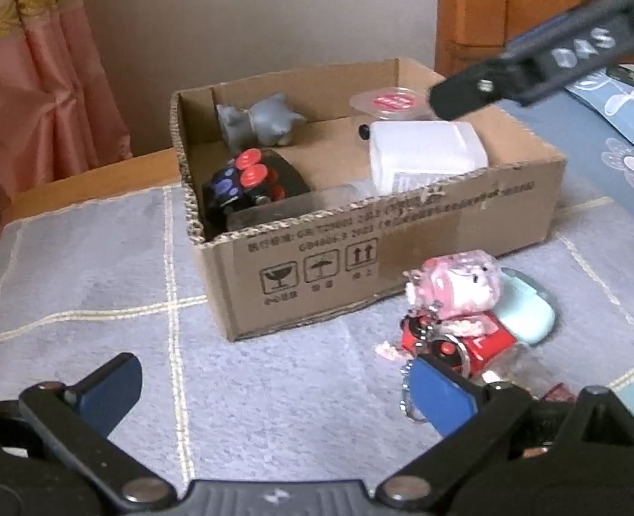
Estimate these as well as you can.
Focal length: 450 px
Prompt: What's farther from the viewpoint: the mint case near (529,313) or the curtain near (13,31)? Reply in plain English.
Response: Of the mint case near (529,313) and the curtain near (13,31), the more distant from the viewpoint is the curtain.

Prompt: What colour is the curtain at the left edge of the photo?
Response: Pink

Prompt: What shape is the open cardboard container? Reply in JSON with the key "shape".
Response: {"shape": "rectangular"}

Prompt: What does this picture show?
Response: A gripper's jaws are in front of an open box with assorted small items in it, and more small items lie beside it on a cloth-covered surface.

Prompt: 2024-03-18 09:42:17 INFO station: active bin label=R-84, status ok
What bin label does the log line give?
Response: R-84

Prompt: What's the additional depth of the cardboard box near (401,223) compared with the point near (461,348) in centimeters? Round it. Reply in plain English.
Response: The range offset of the cardboard box near (401,223) beyond the point near (461,348) is 3 centimeters.

